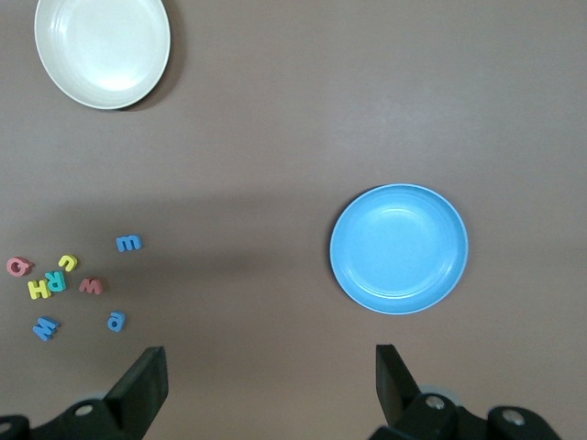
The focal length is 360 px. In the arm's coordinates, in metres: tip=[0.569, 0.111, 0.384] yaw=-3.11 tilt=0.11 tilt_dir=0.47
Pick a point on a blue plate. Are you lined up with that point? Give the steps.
Blue plate: at (398, 243)
Spot straight below the gripper: (312, 219)
Error right in the picture ≈ 0.130 m
Error up in the picture ≈ -0.037 m
Picture right, in the arm's axes = (cos(yaw), sin(yaw)) = (cos(-3.11), sin(-3.11)) = (-1.000, -0.032)
Picture up, in the arm's axes = (-sin(yaw), cos(yaw)) = (0.032, -1.000)
Move = error right × picture right + error up × picture up = 0.130 × (-1.000, -0.032) + (-0.037) × (0.032, -1.000) = (-0.131, 0.033) m
New position = tip + move = (0.569, 0.111) + (-0.131, 0.033) = (0.438, 0.144) m
Length of the move = √((-0.131)² + 0.033²) = 0.135 m
Lined up (within 0.02 m)? 0.135 ≥ 0.02, so no
